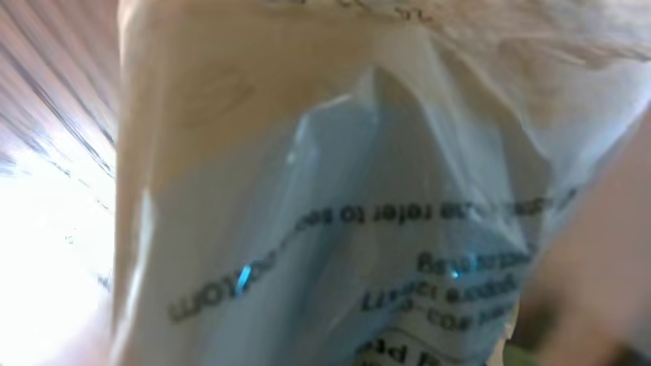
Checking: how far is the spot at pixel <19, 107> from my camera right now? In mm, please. ~101 mm
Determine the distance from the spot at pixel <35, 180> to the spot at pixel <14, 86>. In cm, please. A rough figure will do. ~3 cm
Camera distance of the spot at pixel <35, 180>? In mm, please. ~108 mm
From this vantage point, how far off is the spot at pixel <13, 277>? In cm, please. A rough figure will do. ~11 cm
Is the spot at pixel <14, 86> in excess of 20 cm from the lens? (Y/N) N
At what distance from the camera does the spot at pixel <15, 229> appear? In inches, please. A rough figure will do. ~4 in
